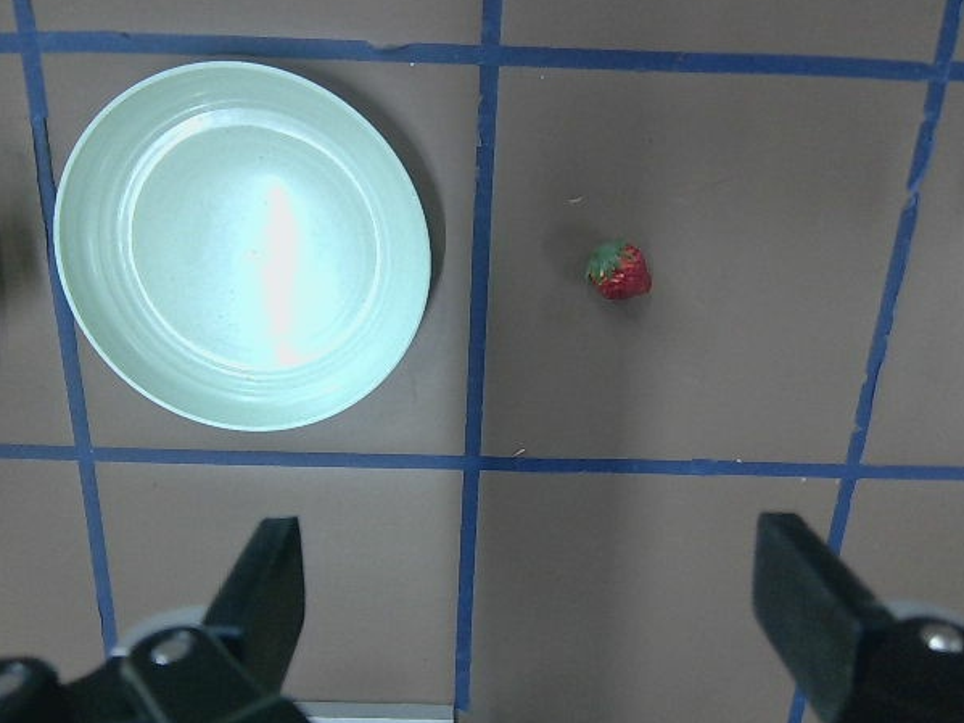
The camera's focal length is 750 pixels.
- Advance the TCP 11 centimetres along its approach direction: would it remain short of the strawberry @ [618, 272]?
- yes
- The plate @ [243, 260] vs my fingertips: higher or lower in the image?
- higher
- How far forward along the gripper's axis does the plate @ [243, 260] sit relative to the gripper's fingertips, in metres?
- 0.271 metres
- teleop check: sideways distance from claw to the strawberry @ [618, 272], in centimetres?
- 6.1 centimetres right
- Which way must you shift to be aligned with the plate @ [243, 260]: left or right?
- left
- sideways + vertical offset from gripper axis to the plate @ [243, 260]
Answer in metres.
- 0.146 metres left, 0.032 metres up
